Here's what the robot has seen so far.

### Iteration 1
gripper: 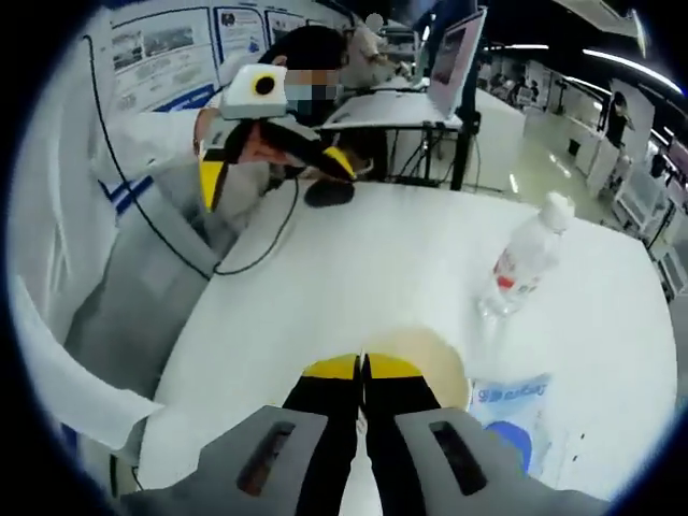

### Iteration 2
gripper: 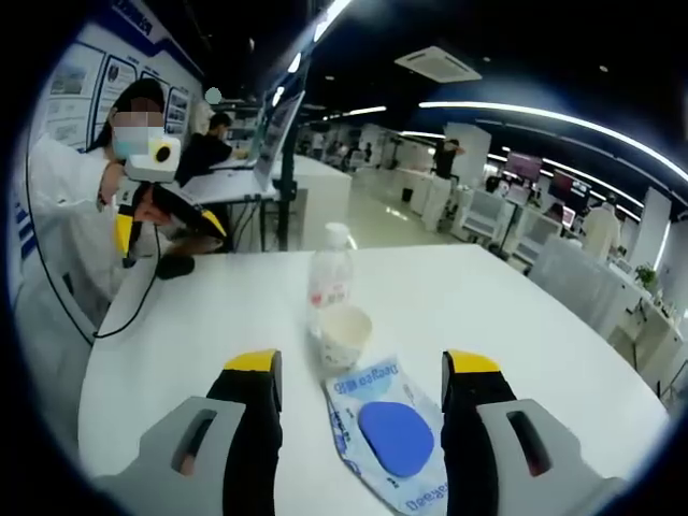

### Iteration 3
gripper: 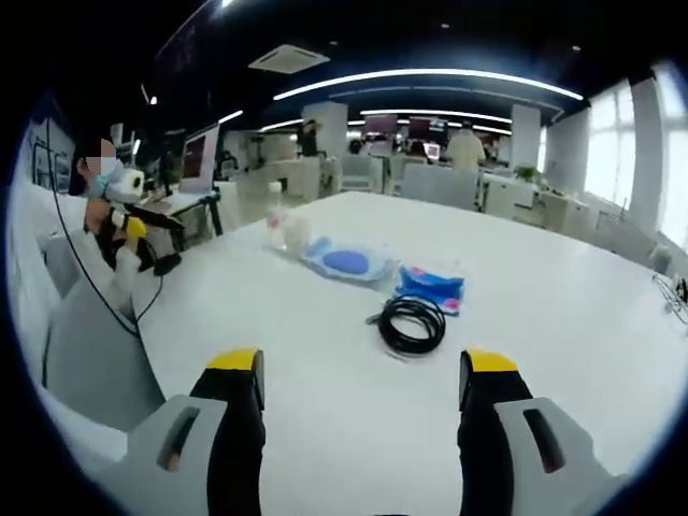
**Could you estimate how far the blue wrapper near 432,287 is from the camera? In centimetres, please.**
Looks like 40.7 centimetres.

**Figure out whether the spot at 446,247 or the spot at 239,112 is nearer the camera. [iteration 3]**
The spot at 446,247.

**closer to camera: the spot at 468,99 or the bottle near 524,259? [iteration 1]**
The bottle near 524,259 is nearer the lens.

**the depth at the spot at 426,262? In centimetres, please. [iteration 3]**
The camera is 53.0 centimetres from the spot at 426,262.

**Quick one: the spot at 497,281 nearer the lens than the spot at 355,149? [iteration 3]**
Yes.

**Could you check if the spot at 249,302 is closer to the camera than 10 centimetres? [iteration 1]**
No.

